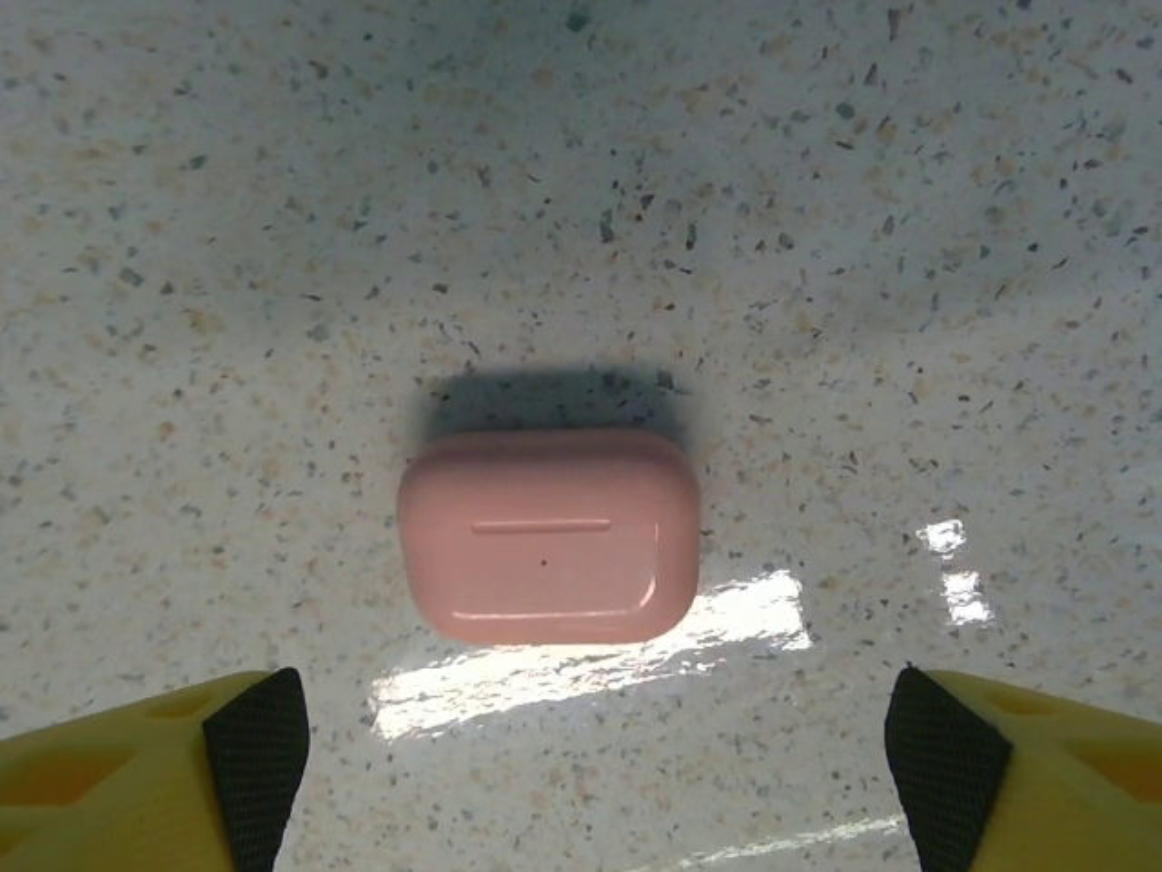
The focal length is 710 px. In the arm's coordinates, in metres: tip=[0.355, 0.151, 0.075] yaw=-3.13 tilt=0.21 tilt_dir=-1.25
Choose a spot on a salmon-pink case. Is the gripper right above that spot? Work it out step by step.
Salmon-pink case: at (551, 536)
Going straight down, the gripper lands at: (607, 567)
Error right in the picture ≈ -0.010 m
Error up in the picture ≈ 0.006 m
Picture right, in the arm's axes = (cos(yaw), sin(yaw)) = (cos(-3.13), sin(-3.13)) = (-1.000, -0.012)
Picture up, in the arm's axes = (-sin(yaw), cos(yaw)) = (0.012, -1.000)
Move = error right * picture right + error up * picture up = -0.010 * (-1.000, -0.012) + 0.006 * (0.012, -1.000) = (0.010, -0.006) m
New position = tip + move = (0.355, 0.151) + (0.010, -0.006) = (0.365, 0.145) m
Length of the move = sqrt(0.010^2 + (-0.006)^2) = 0.012 m
Lined up (within 0.02 m)? 0.012 < 0.02, so yes
